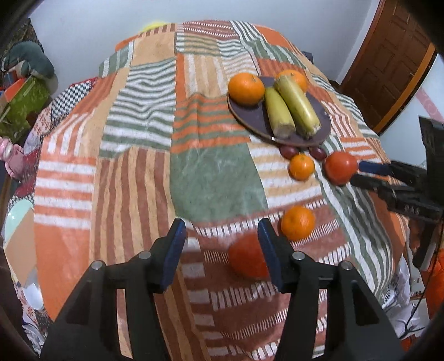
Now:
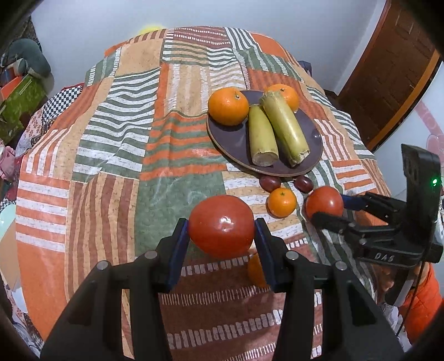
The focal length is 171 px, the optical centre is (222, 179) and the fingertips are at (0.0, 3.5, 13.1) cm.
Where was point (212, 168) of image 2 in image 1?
[238, 140]
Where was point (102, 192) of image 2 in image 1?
[136, 162]
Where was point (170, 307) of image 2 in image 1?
[214, 266]
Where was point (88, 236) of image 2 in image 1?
[120, 207]
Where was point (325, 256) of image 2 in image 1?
[344, 214]
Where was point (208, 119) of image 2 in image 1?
[229, 100]
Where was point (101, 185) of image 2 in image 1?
[133, 157]
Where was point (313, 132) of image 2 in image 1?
[322, 110]
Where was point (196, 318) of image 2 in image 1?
[236, 276]
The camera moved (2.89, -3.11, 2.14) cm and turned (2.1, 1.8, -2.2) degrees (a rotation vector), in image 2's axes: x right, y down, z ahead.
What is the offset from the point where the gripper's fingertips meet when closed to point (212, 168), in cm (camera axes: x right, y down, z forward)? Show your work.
Same point in image 1: (238, 140)
Lens distortion: small
With the camera's turn undone = (238, 140) rotated by (-2.1, -1.8, 2.2) degrees = (234, 147)
Parallax in x = 234 − 212 = 22 px
Pixels from centre = 234 − 222 = 12 px
Depth = (focal length × move right − pixels from centre × move ahead) ÷ parallax = (171 × 2.89 − 12 × 2.14) ÷ 22 = (494.19 − 25.68) ÷ 22 = 468.51 ÷ 22 = 21.3 cm
Right of the camera = (x − centre x) × depth ÷ focal length = (212 − 222) × 21.3 ÷ 171 = -1.2 cm
Down from the camera = (y − centre y) × depth ÷ focal length = (168 − 179) × 21.3 ÷ 171 = -1.4 cm
Offset = (right, down, depth) − fingertips = (-1.2, -1.4, 21.3) − (0.0, 3.5, 13.1) = (-1.2, -4.9, 8.2) cm
Between the fingers? no
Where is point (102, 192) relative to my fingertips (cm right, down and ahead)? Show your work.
Same point in image 1: (136, 162)
Lens distortion: too large to triangulate
Estimated depth ≈ 16.0 cm
Right of the camera ≈ -13.8 cm
Down from the camera ≈ 1.5 cm
Offset = (right, down, depth) − fingertips = (-13.8, 1.5, 16.0) − (0.0, 3.5, 13.1) = (-13.8, -2.0, 2.9) cm
Between the fingers? no
